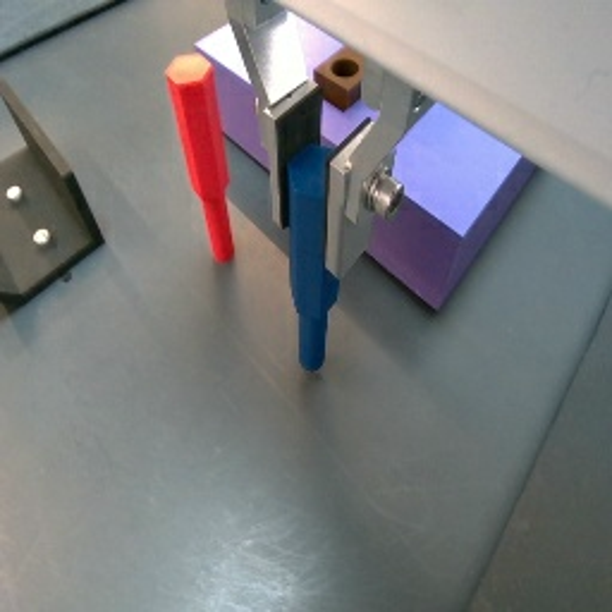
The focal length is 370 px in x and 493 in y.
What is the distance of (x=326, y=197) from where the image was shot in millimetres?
125

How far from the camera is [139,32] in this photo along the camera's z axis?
0.413m

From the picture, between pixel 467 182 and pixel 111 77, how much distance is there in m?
0.348

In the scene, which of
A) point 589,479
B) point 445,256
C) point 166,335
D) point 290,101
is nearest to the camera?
point 290,101

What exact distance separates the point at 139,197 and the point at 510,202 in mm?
274

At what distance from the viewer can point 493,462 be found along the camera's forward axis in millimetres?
192

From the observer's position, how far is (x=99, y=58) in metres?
0.389

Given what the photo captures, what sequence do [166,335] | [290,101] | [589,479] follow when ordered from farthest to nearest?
[166,335] → [589,479] → [290,101]

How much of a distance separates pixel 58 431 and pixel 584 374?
288mm

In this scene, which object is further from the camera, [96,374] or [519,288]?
[519,288]

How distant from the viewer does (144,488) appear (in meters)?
0.190

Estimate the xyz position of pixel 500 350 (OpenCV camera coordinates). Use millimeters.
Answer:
(121, 20, 222)

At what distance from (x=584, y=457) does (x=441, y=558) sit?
7.4cm

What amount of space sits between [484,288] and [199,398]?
0.186 meters

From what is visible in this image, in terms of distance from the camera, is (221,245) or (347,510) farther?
(221,245)

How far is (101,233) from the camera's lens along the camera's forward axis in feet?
0.895

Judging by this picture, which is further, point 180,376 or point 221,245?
point 221,245

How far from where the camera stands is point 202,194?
0.215m

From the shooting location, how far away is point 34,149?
11.04 inches

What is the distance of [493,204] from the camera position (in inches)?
8.46

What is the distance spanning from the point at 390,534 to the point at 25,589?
0.561 ft

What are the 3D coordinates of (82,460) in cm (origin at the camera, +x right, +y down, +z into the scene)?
(-11.5, 6.2, 19.7)

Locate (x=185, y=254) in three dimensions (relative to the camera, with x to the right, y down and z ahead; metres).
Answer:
(-0.080, -0.027, 0.262)
